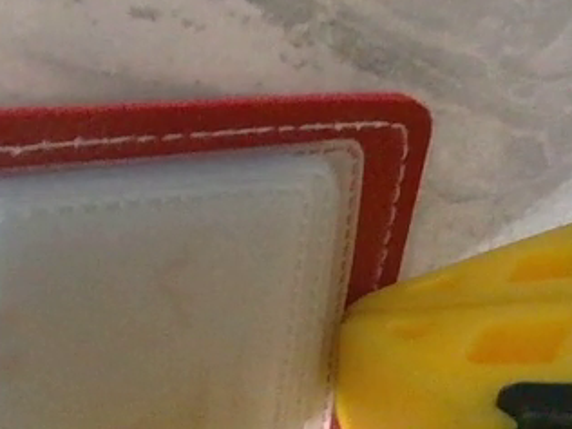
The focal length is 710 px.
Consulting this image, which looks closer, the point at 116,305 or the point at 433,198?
the point at 116,305

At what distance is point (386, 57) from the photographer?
9.3 centimetres

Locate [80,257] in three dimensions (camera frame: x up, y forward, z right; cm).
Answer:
(-0.4, 6.7, -2.0)

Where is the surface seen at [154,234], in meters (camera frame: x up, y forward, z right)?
(-0.002, 0.072, -0.013)

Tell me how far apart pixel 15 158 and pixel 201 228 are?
0.80 inches

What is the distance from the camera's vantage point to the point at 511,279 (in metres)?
0.090

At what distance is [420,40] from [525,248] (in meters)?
0.030

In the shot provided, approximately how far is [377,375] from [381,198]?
0.079 feet

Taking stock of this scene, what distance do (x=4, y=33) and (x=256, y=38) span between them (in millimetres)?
28

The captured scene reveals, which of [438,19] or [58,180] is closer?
[58,180]

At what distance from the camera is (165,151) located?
0.074 metres

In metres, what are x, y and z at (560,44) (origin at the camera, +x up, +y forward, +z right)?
(0.025, 0.113, 0.041)

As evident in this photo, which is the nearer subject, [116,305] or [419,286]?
[116,305]

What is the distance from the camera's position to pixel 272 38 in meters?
0.082

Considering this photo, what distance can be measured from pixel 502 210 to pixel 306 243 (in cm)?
4.6

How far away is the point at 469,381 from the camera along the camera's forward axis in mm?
70

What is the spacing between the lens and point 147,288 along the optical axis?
0.073 metres

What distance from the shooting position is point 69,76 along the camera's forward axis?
0.230ft

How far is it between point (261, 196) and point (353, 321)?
24 mm

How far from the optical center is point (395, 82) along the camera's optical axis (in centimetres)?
9.6

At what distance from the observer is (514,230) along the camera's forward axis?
12.2cm
